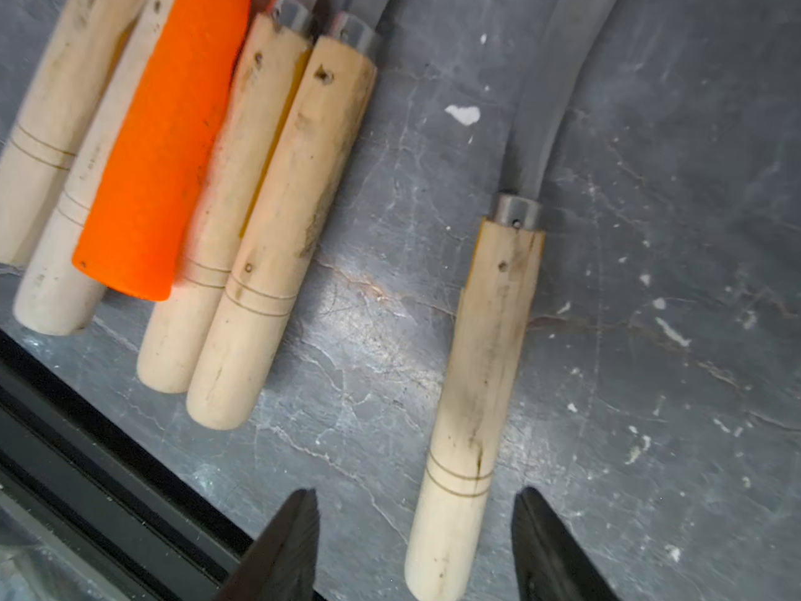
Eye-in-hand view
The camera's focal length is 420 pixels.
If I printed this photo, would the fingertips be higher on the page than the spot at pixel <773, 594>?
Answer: yes
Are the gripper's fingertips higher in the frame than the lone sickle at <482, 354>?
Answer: no
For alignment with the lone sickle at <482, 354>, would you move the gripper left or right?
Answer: right
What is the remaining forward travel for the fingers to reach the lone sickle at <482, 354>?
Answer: around 4.3 cm
